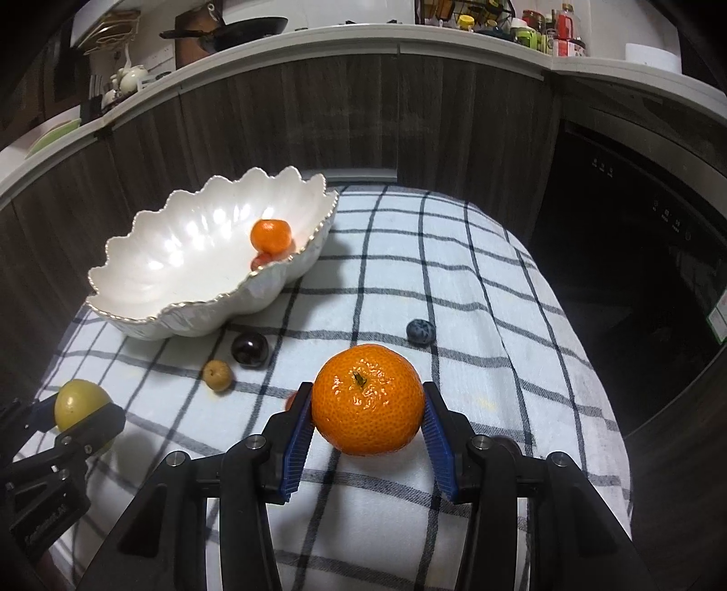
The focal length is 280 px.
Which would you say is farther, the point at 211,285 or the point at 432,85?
the point at 432,85

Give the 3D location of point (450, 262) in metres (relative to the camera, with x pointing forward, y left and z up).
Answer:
(0.271, -0.084, 0.051)

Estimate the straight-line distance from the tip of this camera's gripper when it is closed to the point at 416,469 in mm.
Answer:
60

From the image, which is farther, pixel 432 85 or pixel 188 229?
pixel 432 85

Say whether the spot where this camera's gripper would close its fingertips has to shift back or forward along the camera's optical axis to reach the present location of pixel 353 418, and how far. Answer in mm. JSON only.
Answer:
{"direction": "back", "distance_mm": 38}

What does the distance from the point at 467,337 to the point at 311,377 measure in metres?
0.12

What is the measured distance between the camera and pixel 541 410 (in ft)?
0.50

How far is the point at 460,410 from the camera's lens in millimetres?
164

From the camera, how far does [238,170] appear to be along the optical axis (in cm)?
65.6

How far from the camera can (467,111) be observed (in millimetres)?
506

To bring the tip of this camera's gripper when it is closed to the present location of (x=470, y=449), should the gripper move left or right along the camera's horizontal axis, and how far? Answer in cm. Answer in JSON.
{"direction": "right", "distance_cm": 2.8}

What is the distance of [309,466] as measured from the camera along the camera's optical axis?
0.14 m

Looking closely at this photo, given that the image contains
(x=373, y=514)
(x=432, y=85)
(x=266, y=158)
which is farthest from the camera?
(x=266, y=158)

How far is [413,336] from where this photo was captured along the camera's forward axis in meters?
0.20

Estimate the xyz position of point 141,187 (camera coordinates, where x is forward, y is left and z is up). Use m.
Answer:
(0.661, 0.781, 0.434)

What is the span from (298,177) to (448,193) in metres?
0.49

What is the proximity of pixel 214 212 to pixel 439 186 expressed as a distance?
0.55m

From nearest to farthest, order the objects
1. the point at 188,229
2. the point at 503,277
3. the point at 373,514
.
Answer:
the point at 373,514 < the point at 503,277 < the point at 188,229

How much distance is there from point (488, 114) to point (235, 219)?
60.8 centimetres

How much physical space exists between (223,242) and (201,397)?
0.21 metres

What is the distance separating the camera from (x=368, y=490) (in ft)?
0.44

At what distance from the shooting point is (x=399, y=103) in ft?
1.69

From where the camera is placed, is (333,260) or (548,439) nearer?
(548,439)

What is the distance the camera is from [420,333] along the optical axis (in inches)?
7.77

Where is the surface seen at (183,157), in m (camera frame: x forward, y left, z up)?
(0.606, 0.545, 0.465)

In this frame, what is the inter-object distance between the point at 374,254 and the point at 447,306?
4.06 inches

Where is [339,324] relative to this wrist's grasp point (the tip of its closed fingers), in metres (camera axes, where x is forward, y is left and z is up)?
(0.094, 0.023, 0.027)
